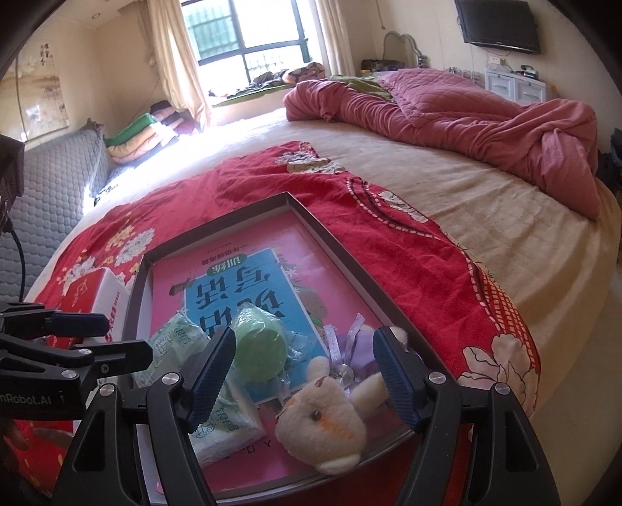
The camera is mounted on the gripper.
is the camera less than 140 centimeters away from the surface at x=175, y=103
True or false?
False.

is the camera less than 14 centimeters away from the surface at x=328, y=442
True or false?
True.

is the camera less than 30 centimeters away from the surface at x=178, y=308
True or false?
True.

